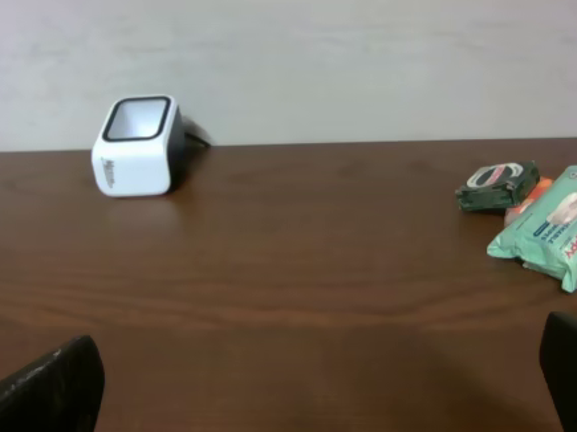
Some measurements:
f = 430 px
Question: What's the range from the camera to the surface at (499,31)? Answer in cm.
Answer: It's about 49.7 cm away.

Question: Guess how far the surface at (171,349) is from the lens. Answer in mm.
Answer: It's about 318 mm away.

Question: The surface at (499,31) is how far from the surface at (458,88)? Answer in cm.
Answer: Looks like 7.9 cm.

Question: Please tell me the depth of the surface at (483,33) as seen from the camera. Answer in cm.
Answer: Around 50.1 cm.

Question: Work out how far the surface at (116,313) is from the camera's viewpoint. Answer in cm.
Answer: Looks like 35.4 cm.

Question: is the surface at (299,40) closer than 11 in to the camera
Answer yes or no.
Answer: no

